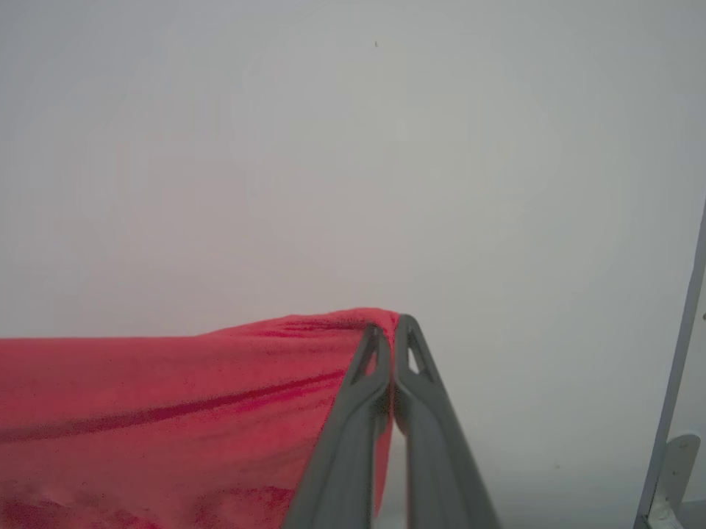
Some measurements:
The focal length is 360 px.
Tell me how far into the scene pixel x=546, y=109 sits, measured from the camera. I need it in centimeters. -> 32.0
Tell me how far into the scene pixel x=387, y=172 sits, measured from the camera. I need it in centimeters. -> 36.3
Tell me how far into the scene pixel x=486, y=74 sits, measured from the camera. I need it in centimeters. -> 33.8
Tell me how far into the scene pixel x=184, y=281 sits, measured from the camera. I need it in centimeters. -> 41.7
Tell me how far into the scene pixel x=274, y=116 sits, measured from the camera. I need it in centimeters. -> 38.2
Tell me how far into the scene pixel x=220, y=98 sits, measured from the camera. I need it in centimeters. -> 39.4
